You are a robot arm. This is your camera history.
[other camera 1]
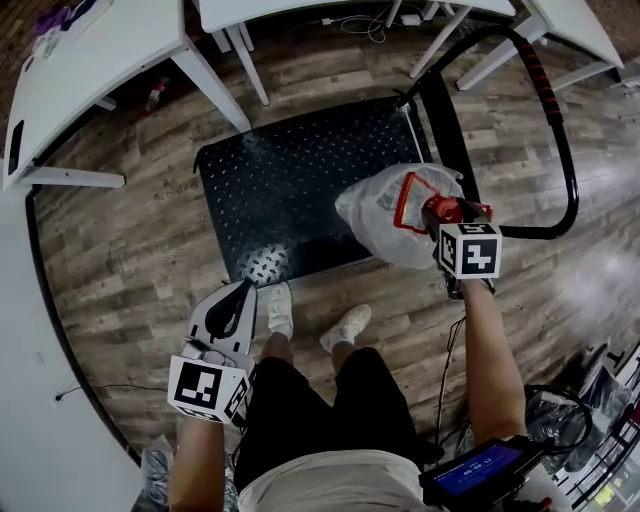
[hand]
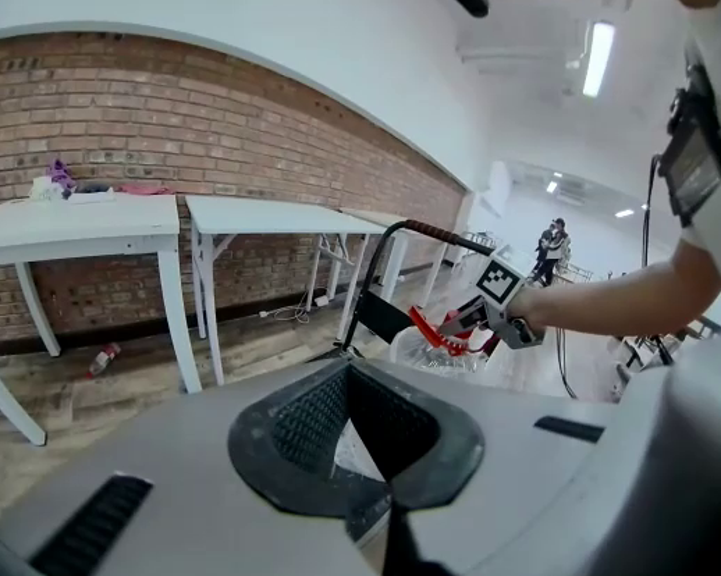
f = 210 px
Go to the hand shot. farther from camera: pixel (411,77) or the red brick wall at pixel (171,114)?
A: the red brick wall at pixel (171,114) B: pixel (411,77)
B
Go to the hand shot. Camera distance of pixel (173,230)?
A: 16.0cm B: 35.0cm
B
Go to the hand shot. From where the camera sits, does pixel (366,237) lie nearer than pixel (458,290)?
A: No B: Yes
B
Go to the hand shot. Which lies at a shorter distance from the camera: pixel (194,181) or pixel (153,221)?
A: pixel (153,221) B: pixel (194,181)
A
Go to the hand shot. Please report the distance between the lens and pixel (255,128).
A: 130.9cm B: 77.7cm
B
